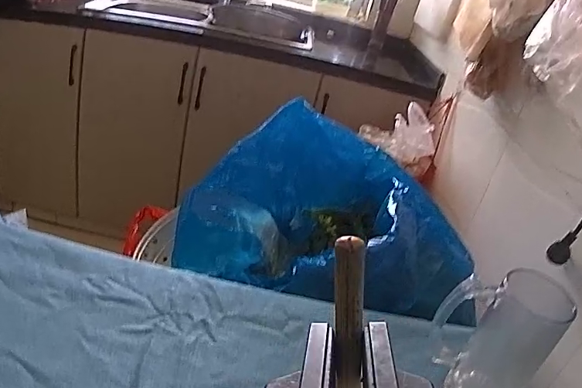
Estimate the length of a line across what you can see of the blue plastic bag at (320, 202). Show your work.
Actual span ≈ 40.8 cm
Opposite edges: (207, 176), (456, 235)
Span in the image = √((456 - 207)² + (235 - 176)²) = 256 px
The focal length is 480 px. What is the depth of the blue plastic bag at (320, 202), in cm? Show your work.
Depth = focal length · actual span / span in the image = 480 · 40.8 / 256 = 76.5 cm
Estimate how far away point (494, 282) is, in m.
0.860
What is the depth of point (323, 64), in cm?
132.6
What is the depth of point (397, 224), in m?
0.641
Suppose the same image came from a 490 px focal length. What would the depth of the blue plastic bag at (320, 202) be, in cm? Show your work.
Depth = focal length · actual span / span in the image = 490 · 40.8 / 256 = 78.1 cm
